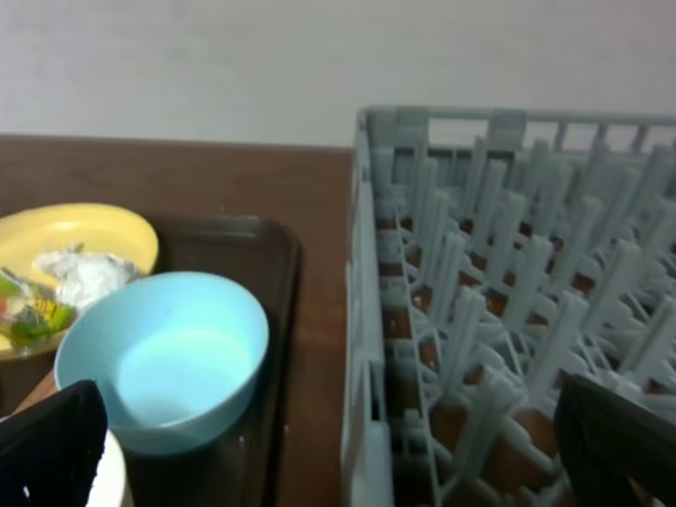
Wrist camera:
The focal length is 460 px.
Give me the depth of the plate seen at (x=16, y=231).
About 39.5 cm
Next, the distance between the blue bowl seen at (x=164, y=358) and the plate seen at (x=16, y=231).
About 21.6 cm
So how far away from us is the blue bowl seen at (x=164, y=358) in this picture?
About 30.1 cm
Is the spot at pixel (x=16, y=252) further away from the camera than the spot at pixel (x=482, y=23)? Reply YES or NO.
NO
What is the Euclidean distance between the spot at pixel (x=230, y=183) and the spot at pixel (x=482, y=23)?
About 33.0 cm
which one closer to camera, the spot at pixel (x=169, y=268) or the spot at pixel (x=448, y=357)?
The spot at pixel (x=448, y=357)
